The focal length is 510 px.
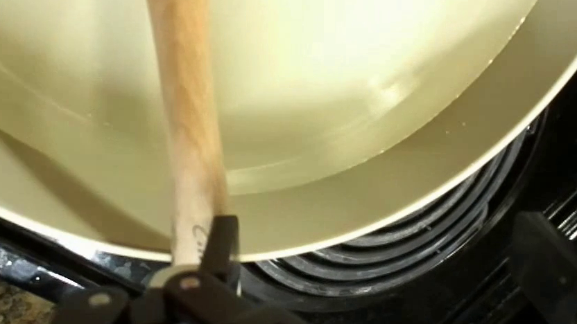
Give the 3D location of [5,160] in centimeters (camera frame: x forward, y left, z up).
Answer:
(15.5, 8.6, 0.0)

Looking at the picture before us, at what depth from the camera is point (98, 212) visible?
16.7 centimetres

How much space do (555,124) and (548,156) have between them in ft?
0.076

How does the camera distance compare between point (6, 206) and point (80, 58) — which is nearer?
point (6, 206)

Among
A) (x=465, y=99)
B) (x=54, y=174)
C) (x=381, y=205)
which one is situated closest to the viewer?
(x=54, y=174)

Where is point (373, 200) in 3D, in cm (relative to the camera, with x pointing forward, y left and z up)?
(21.2, -3.5, -1.6)

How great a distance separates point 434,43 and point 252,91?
0.085 metres

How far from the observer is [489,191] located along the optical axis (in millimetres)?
308

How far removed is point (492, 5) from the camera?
0.228 m

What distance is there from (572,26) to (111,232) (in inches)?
7.77

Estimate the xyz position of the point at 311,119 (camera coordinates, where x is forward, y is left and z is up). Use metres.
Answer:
(0.223, -0.010, 0.018)

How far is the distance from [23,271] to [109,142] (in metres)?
0.079

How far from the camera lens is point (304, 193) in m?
0.217

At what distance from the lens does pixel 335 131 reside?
0.227 m

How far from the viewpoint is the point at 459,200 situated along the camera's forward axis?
303mm

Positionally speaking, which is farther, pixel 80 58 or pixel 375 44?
pixel 375 44

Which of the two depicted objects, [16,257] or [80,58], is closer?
[80,58]

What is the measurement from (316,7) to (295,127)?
0.050 m

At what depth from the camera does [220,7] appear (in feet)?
0.642

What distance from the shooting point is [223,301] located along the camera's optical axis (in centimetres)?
10.6

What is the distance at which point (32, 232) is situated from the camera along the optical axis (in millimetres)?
220

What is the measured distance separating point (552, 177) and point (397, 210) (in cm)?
19.2

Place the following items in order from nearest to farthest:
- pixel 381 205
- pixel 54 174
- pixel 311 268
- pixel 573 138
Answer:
pixel 54 174, pixel 381 205, pixel 311 268, pixel 573 138
